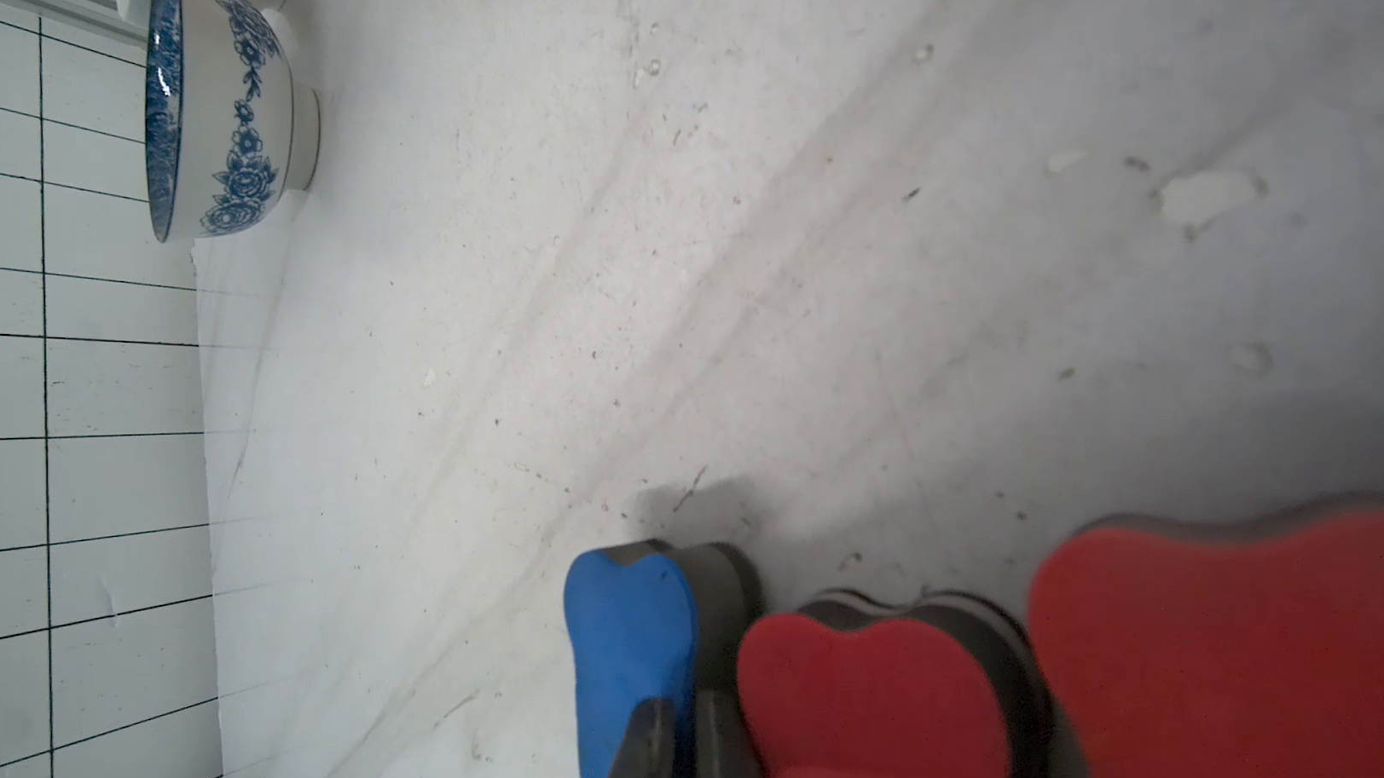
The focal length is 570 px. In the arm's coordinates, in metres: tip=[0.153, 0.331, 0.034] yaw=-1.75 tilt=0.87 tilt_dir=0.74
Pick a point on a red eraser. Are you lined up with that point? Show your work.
Red eraser: pixel (877, 712)
Where the gripper would land, going straight down: (757, 686)
Offset right in the picture ≈ 0.033 m
Offset up in the picture ≈ 0.014 m (measured parallel to the ground, though from here the point appears below the landing spot)
Picture right, in the arm's axes = (cos(yaw), sin(yaw)) = (cos(-1.75), sin(-1.75)) = (-0.178, -0.984)
Picture up, in the arm's axes = (-sin(yaw), cos(yaw)) = (0.984, -0.178)
Move = offset right · picture right + offset up · picture up = 0.033 · (-0.178, -0.984) + 0.014 · (0.984, -0.178) = (0.008, -0.035) m
New position = tip + move = (0.153, 0.331) + (0.008, -0.035) = (0.161, 0.296) m
Length of the move = √(0.008² + (-0.035)²) = 0.036 m
Lined up (within 0.02 m)? 0.036 ≥ 0.02, so no
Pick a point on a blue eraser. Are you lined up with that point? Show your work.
Blue eraser: pixel (634, 625)
Where the gripper would land, going straight down: (757, 686)
Offset right in the picture ≈ -0.007 m
Offset up in the picture ≈ 0.016 m
Picture right, in the arm's axes = (cos(yaw), sin(yaw)) = (cos(-1.75), sin(-1.75)) = (-0.178, -0.984)
Picture up, in the arm's axes = (-sin(yaw), cos(yaw)) = (0.984, -0.178)
Move = offset right · picture right + offset up · picture up = -0.007 · (-0.178, -0.984) + 0.016 · (0.984, -0.178) = (0.017, 0.004) m
New position = tip + move = (0.153, 0.331) + (0.017, 0.004) = (0.170, 0.335) m
Length of the move = √(0.017² + 0.004²) = 0.017 m
Lined up (within 0.02 m)? 0.017 < 0.02, so yes
